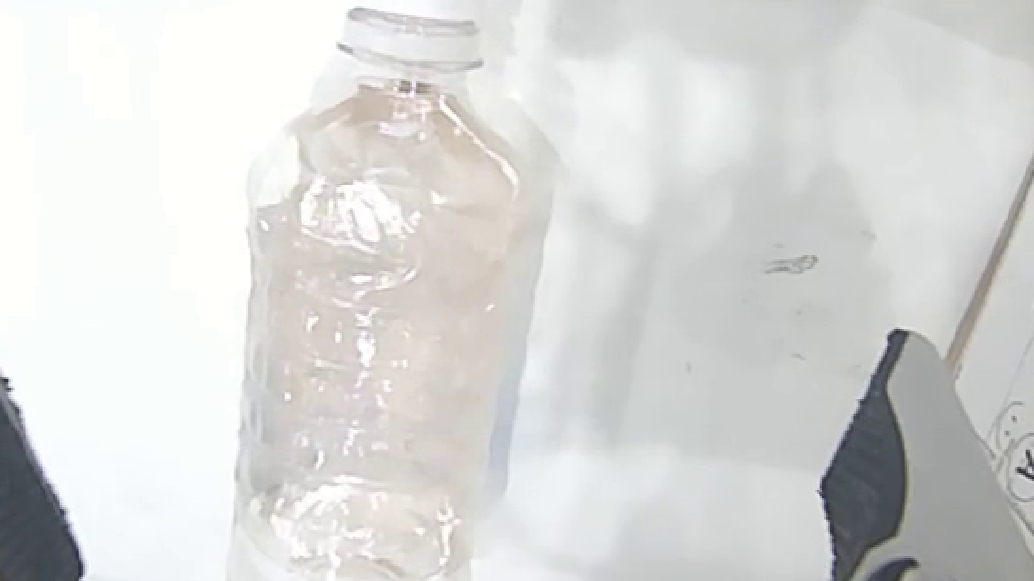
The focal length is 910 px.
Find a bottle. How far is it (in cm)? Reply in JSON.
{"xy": [390, 199], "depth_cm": 18.7}
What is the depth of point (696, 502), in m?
0.27
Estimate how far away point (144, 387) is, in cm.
27.8
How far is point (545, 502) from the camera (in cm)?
27.7
